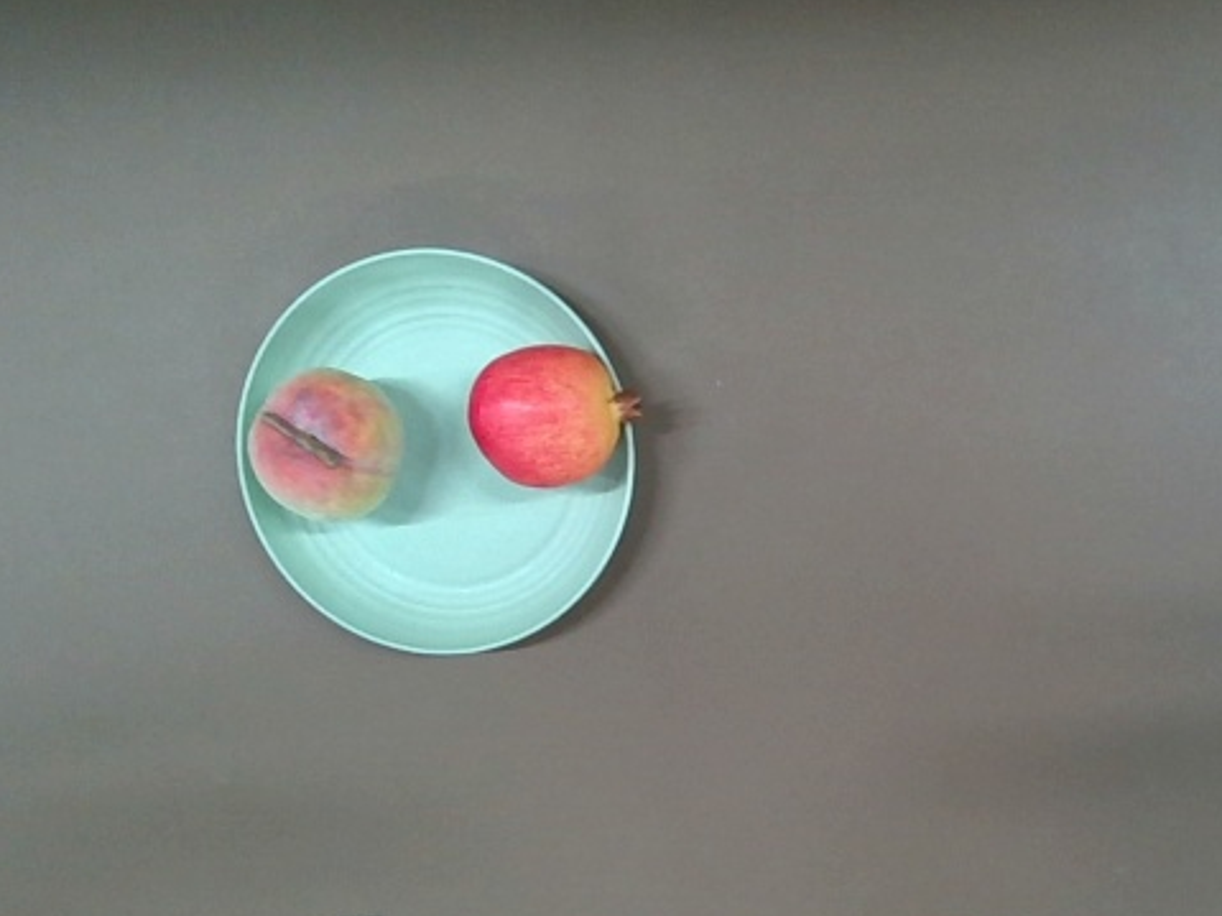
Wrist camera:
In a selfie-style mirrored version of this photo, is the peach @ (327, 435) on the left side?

No.

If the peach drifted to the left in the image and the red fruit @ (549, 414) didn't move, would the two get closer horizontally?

No.

